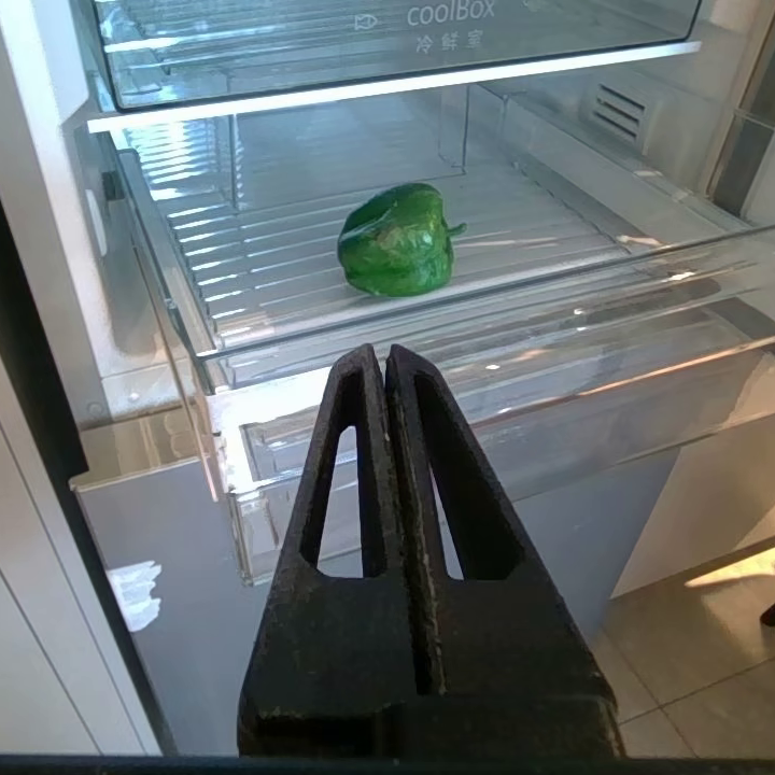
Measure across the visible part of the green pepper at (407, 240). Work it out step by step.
Real size: about 8.5 cm
Edge pixels: (344, 222), (453, 254)
Size in the image = sqrt((453 - 344)^2 + (254 - 222)^2) = 114 px
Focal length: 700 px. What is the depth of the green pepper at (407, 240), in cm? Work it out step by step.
Depth = focal length * real size / size in the image = 700 * 8.5 / 114 = 52.2 cm
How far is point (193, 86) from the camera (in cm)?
44.6
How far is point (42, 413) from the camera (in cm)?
53.6
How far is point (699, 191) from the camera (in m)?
0.53
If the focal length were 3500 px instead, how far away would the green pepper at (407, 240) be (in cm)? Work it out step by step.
Depth = focal length * real size / size in the image = 3500 * 8.5 / 114 = 261.0 cm
